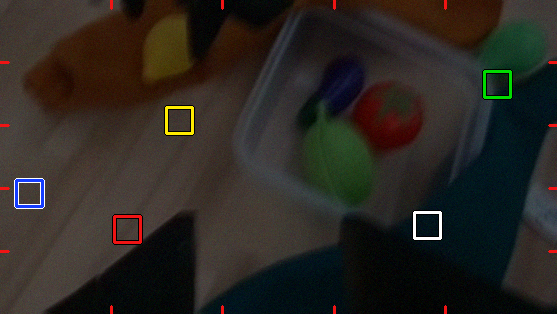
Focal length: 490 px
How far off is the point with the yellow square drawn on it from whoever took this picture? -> about 394 mm
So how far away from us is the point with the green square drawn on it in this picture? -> about 493 mm
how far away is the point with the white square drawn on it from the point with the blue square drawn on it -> about 276 mm
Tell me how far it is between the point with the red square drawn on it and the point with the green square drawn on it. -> about 370 mm
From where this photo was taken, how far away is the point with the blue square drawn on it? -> about 340 mm
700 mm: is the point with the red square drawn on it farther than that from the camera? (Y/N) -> N
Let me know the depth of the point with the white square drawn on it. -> about 319 mm
